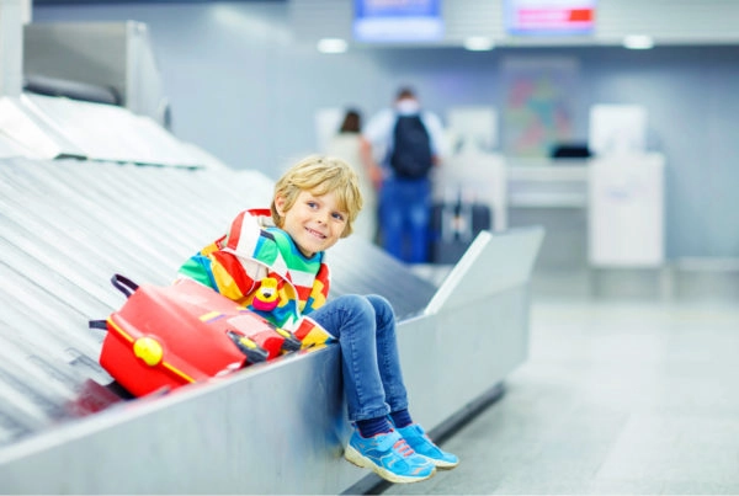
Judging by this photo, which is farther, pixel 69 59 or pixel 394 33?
pixel 394 33

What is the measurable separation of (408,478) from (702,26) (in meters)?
11.0

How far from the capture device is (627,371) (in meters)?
7.11

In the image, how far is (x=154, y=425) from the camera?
90.5 inches

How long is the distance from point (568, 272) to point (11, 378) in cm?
1079

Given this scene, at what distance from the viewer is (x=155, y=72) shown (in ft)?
25.7

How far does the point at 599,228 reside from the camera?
12867 mm

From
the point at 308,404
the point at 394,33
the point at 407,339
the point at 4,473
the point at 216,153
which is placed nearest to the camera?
the point at 4,473

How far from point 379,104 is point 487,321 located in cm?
1041

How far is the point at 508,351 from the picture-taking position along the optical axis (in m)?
6.02

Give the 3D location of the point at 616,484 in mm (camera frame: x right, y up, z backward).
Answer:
(907, -869, -4176)

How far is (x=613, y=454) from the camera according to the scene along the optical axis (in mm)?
4727

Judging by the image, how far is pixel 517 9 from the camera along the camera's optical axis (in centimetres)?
1312

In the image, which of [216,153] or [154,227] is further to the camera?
[216,153]

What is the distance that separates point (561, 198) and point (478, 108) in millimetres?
2651

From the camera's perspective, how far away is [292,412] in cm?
307

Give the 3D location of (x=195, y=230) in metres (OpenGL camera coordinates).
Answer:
(-0.72, 0.07, -4.72)

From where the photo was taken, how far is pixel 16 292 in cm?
329

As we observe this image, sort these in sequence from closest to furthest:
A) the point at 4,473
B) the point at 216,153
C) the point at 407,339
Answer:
the point at 4,473 < the point at 407,339 < the point at 216,153

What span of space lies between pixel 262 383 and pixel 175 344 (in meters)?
0.24

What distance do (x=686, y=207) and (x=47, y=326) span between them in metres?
12.8

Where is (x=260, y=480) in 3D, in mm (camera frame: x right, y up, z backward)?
(-274, -585, -2857)

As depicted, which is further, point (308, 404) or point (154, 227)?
point (154, 227)
